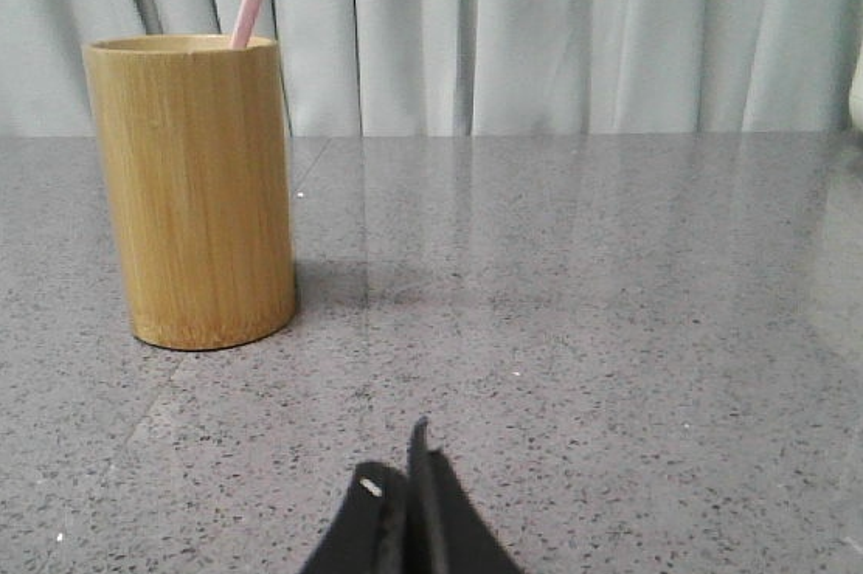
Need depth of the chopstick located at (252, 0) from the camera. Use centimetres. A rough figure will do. 31
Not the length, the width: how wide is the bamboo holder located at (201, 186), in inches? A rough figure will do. 3
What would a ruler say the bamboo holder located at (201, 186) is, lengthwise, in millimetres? 149
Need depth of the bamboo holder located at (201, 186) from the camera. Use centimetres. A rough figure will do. 32
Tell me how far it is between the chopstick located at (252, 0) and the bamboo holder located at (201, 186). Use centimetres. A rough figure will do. 8
